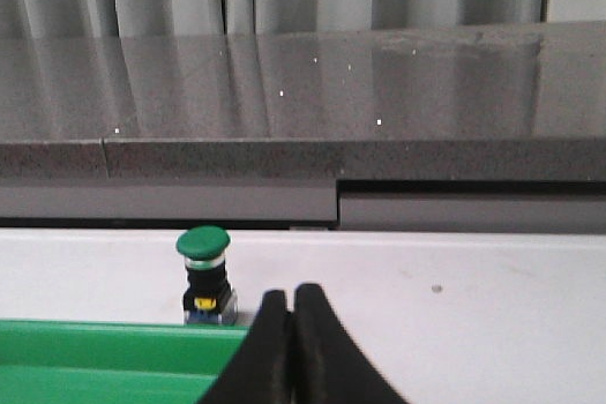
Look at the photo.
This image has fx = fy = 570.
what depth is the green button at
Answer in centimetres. ~39.9 centimetres
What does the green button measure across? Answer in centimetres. ~3.6 centimetres
